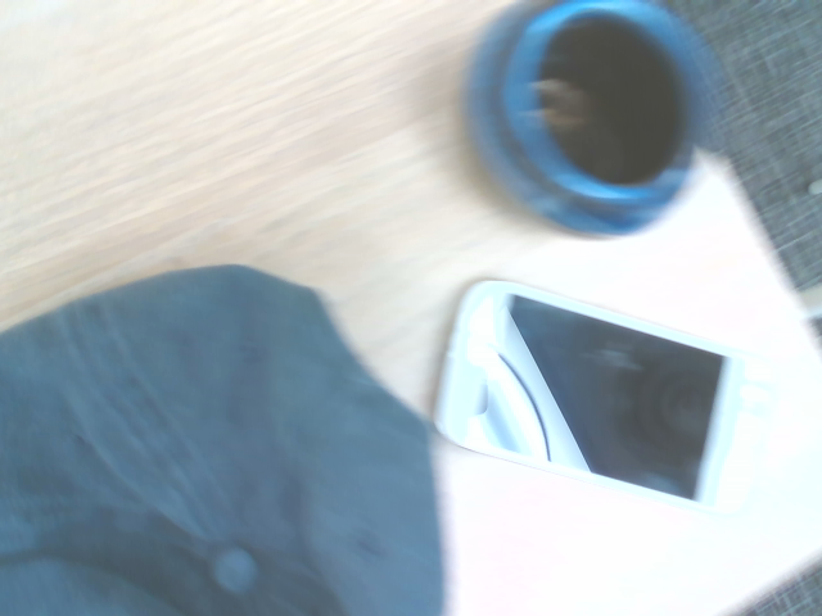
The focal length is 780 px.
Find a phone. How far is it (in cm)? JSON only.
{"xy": [563, 385], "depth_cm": 31.0}
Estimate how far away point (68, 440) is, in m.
0.26
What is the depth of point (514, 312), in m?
0.31
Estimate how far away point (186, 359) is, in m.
0.27
